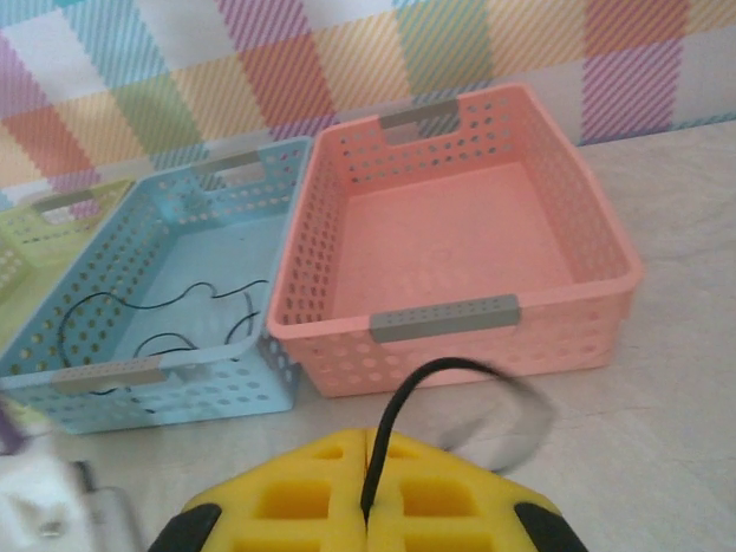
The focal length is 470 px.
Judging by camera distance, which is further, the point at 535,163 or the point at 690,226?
the point at 535,163

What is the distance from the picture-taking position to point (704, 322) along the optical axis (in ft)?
0.980

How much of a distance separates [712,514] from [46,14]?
27.76 inches

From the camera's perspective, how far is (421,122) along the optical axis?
46.9 cm

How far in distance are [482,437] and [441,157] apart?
1.004 feet

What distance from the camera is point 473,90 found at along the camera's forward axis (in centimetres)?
49.8

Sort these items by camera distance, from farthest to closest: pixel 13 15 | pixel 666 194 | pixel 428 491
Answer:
1. pixel 13 15
2. pixel 666 194
3. pixel 428 491

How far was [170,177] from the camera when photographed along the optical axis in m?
0.513

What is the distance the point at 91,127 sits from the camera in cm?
58.0

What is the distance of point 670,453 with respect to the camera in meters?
0.247

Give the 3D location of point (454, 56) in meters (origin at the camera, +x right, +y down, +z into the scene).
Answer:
(0.088, -0.226, 0.478)

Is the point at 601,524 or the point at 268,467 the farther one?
the point at 601,524

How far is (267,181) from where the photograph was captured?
51.1 cm

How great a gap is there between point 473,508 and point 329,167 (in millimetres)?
436

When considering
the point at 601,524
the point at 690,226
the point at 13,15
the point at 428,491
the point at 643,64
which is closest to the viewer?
the point at 428,491

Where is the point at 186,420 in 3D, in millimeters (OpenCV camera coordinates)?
(-134, 106, 338)

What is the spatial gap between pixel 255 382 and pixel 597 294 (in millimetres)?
209

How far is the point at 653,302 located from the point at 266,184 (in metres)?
0.384

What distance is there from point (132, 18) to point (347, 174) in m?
0.283

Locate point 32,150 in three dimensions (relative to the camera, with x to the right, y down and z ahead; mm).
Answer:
(-454, -170, 614)

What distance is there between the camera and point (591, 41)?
1.494 feet

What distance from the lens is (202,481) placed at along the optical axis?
303 mm

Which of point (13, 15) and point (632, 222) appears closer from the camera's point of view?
point (632, 222)
